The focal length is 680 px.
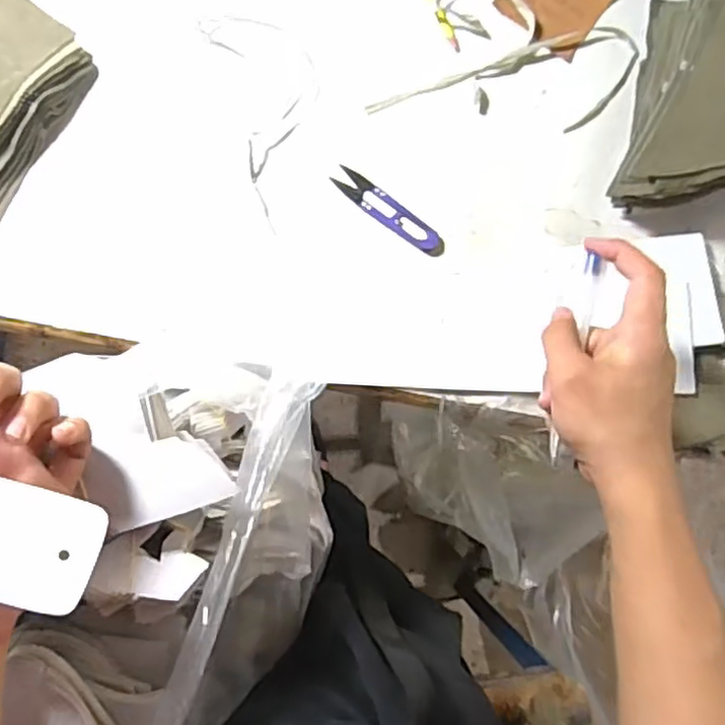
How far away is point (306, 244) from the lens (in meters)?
0.563

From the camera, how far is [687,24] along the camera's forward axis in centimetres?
56.0

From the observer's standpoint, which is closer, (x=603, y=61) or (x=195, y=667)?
(x=195, y=667)

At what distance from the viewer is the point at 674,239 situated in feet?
1.972

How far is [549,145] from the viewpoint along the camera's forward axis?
60.6cm

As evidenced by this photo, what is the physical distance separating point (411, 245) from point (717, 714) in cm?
36.0

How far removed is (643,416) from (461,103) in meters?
0.315

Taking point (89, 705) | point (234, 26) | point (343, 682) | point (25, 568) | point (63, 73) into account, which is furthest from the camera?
point (234, 26)

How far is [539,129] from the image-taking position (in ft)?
1.987

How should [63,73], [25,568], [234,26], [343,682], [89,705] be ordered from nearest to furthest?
[25,568]
[89,705]
[343,682]
[63,73]
[234,26]

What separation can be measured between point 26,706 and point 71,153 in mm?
416

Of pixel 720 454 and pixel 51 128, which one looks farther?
pixel 720 454

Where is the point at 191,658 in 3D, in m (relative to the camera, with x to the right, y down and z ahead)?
(-0.096, 0.162, 0.362)

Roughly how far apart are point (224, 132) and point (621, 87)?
0.341 meters

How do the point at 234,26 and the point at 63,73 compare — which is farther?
the point at 234,26

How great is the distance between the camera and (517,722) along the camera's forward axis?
2.808ft

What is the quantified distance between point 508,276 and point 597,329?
117 mm

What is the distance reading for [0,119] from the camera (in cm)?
48.5

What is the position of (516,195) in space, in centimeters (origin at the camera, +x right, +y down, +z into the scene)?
(12.2, -14.1, 59.4)

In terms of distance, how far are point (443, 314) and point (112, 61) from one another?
35.7cm

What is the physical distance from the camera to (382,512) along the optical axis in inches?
54.25

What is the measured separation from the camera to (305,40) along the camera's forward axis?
0.590m

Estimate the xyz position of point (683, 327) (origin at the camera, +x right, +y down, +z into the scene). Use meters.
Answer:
(0.243, -0.029, 0.583)
